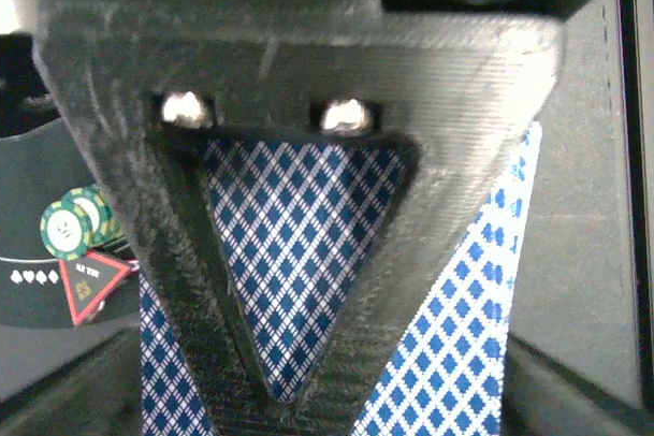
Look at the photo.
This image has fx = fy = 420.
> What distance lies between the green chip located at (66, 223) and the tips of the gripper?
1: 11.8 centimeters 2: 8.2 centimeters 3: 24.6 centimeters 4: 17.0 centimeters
3
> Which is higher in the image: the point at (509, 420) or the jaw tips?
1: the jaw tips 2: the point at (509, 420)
1
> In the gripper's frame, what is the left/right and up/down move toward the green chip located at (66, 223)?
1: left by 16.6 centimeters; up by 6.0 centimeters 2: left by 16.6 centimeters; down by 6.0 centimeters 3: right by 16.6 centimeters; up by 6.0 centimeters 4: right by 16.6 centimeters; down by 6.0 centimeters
2
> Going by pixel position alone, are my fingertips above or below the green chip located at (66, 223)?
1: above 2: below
2
